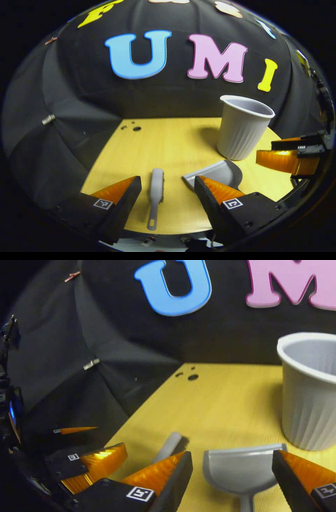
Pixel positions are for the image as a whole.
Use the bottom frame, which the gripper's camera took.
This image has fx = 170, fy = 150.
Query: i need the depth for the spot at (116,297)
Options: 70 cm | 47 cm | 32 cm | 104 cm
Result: 70 cm
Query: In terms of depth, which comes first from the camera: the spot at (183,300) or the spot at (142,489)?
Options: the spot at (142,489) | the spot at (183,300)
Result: the spot at (142,489)
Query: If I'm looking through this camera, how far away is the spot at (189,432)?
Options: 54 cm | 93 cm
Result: 54 cm
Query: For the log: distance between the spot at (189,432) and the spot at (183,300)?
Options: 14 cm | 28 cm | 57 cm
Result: 57 cm
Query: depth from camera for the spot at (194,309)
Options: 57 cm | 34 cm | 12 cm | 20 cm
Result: 57 cm
